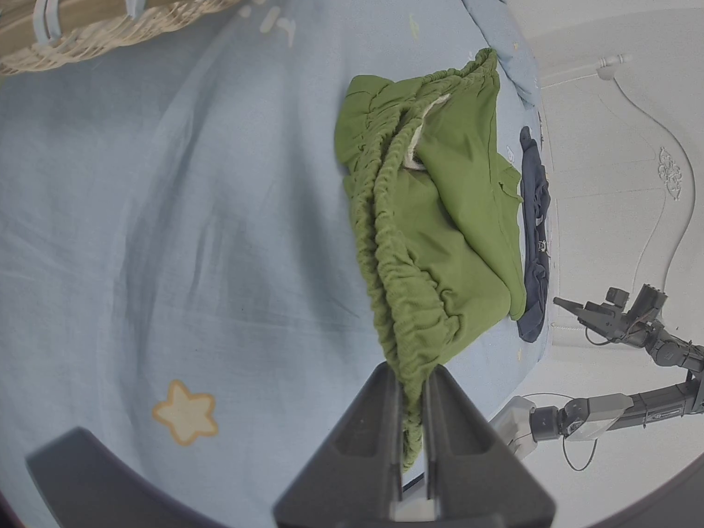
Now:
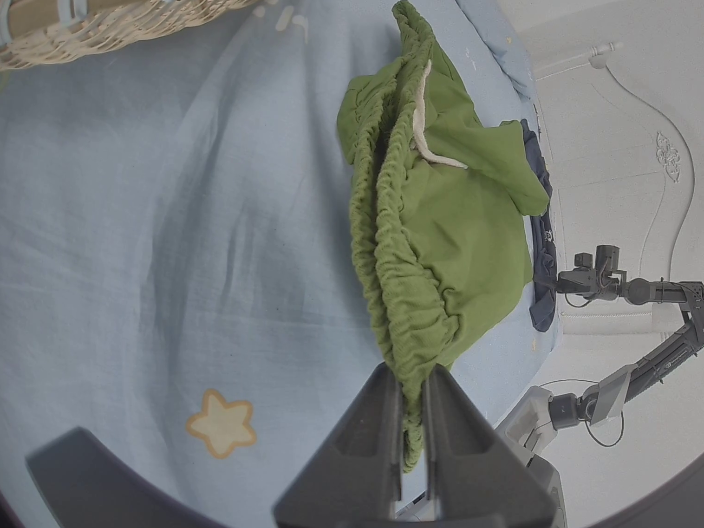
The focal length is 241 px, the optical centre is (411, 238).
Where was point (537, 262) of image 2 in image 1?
[528, 271]
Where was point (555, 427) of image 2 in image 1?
[535, 439]
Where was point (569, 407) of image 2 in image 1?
[550, 420]
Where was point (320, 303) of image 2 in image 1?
[285, 305]
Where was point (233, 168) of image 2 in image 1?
[206, 171]
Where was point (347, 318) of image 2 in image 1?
[313, 321]
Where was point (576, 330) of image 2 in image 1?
[566, 341]
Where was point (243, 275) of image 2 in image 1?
[210, 275]
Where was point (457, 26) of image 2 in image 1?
[461, 29]
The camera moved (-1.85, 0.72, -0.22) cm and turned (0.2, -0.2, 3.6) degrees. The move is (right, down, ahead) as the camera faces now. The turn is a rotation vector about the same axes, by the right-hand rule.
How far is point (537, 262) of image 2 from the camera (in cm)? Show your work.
Match in image 1: (528, 271)
Lens distortion: too large to triangulate
Estimated depth ≈ 55.9 cm
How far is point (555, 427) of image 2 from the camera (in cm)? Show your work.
Match in image 1: (535, 439)
Lens distortion: too large to triangulate
Estimated depth ≈ 41.9 cm
